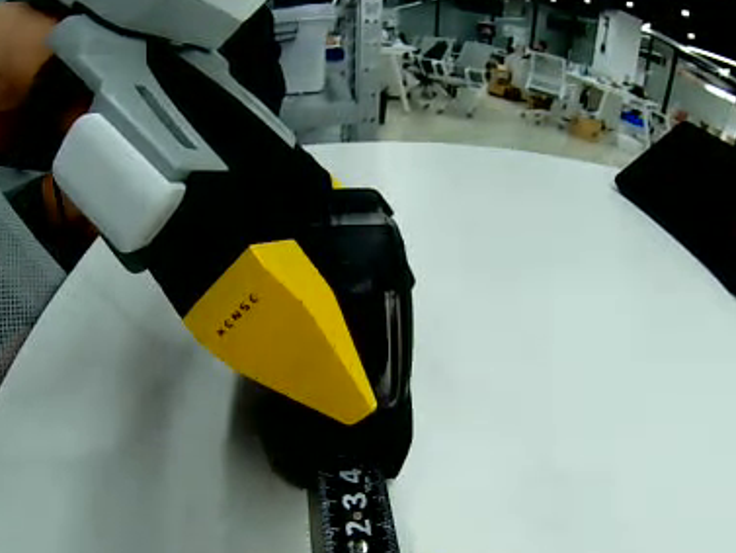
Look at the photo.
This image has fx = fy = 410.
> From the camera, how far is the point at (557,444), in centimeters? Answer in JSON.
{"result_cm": 15.3}
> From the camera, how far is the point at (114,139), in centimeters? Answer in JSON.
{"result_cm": 7.7}
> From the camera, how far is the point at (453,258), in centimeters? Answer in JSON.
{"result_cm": 26.7}
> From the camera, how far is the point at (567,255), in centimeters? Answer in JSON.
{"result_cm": 28.5}
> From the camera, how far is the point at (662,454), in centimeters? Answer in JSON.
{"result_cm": 14.6}
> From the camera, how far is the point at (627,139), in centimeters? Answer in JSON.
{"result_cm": 369.0}
